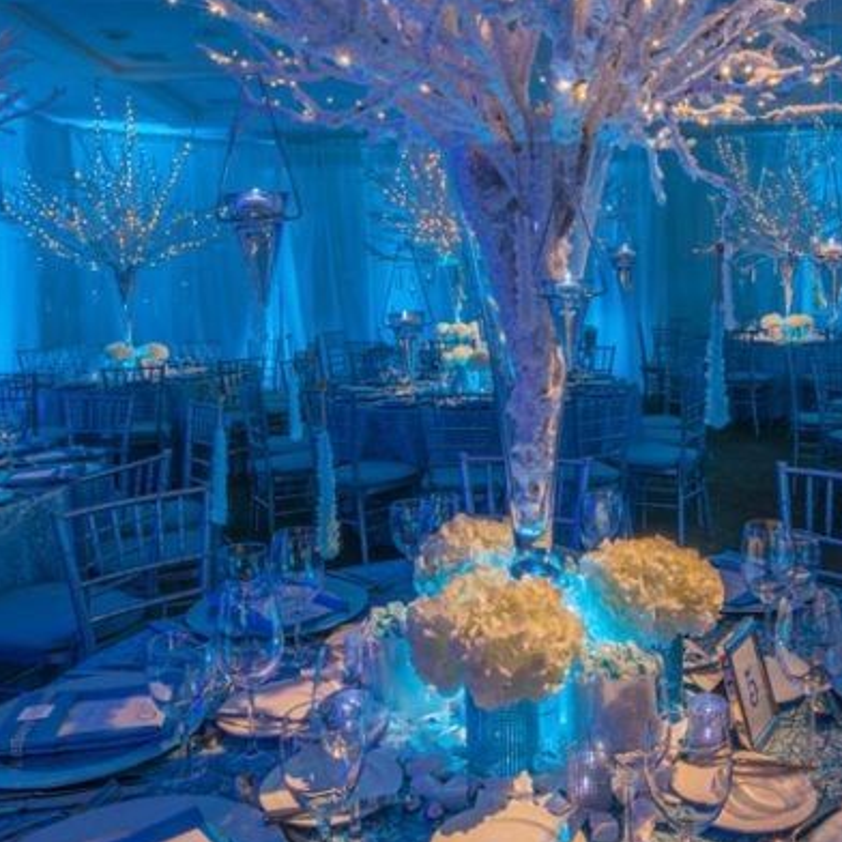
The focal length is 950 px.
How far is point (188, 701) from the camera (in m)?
1.44
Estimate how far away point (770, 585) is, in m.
1.94
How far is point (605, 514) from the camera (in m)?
1.91
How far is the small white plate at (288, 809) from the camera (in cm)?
135.2
